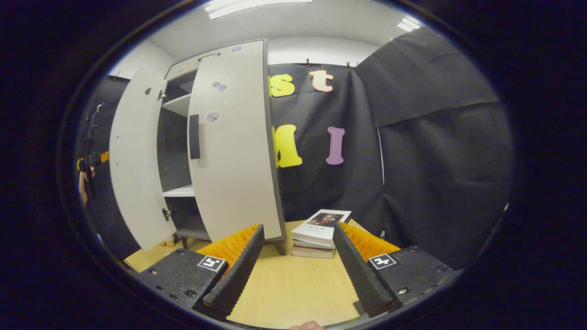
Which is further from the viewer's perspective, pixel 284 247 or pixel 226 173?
pixel 284 247

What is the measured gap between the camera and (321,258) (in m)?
0.530

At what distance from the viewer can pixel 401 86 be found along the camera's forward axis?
0.585 metres

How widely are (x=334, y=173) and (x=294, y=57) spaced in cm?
121.4

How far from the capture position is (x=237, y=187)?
446mm

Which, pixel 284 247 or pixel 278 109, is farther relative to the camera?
pixel 278 109

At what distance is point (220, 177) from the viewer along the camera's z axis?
1.416 ft

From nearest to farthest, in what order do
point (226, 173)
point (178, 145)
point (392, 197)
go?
1. point (226, 173)
2. point (178, 145)
3. point (392, 197)

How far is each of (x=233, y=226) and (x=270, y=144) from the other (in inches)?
13.95

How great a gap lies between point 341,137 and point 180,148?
39.16 inches

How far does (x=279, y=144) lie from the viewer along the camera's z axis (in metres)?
0.903

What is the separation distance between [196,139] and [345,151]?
35.56 inches

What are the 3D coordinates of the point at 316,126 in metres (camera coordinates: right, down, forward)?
(0.149, -0.318, 0.942)

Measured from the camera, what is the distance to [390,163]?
34.38 inches

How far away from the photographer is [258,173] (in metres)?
0.455

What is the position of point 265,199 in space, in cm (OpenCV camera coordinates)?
(-9.4, 11.6, 47.0)

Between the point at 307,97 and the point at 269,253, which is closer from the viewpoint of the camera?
the point at 269,253

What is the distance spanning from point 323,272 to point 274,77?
1.383 meters

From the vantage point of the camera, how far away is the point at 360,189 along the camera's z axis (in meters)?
0.996

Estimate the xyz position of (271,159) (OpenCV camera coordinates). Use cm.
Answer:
(-7.2, -3.3, 46.2)

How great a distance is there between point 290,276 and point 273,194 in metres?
0.385

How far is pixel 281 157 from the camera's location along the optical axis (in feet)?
2.977

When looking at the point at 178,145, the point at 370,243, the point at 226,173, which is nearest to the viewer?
the point at 370,243
